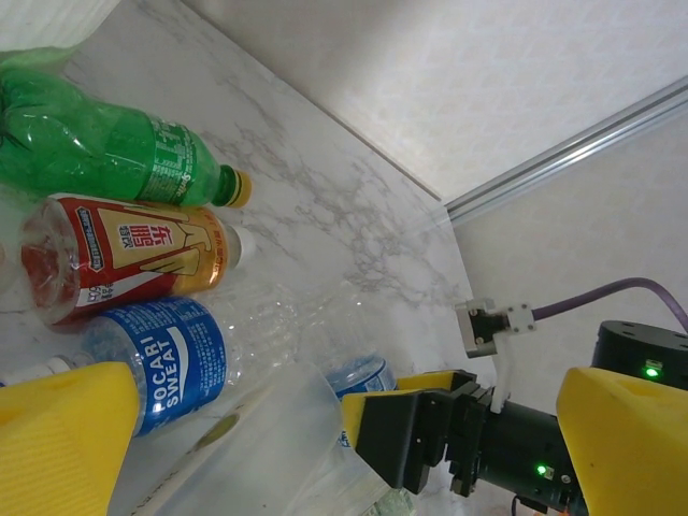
Could you estimate how far the green bottle at [119, 151] is from the camera?
1: 11.2 centimeters 2: 22.9 centimeters
Answer:
2
Farther one, the spot at pixel [122, 161] or the spot at pixel [460, 56]?
1: the spot at pixel [122, 161] 2: the spot at pixel [460, 56]
Answer:
2
Which is at a greater distance from the camera, the spot at pixel [31, 331] or the spot at pixel [447, 34]?
1: the spot at pixel [447, 34] 2: the spot at pixel [31, 331]
Answer:
1
Farther one, the spot at pixel [421, 362] or the spot at pixel [604, 76]?
1: the spot at pixel [421, 362] 2: the spot at pixel [604, 76]
Answer:
2
